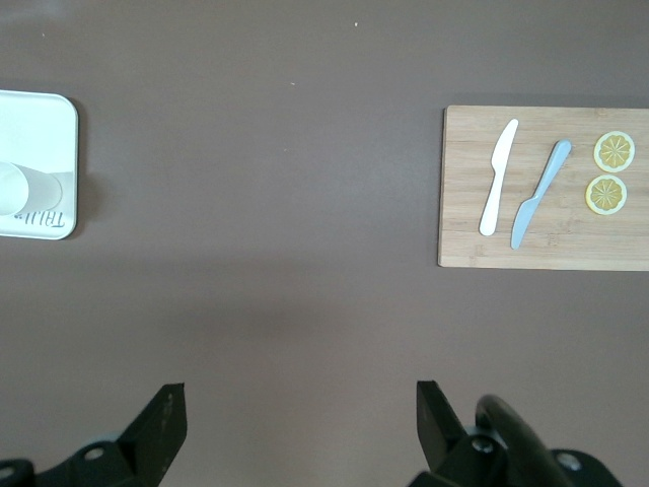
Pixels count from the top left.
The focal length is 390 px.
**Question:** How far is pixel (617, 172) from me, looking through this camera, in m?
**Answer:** 0.578 metres

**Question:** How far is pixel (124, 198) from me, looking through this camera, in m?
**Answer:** 0.604 metres

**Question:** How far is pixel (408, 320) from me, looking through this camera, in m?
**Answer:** 0.612 metres

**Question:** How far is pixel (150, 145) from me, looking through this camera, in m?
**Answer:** 0.596 metres

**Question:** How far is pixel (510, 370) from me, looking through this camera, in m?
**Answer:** 0.616 metres

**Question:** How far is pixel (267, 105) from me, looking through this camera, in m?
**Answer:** 0.588 metres

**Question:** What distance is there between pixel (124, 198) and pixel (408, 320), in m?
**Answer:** 0.480 metres

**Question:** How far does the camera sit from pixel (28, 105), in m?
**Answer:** 0.588 metres

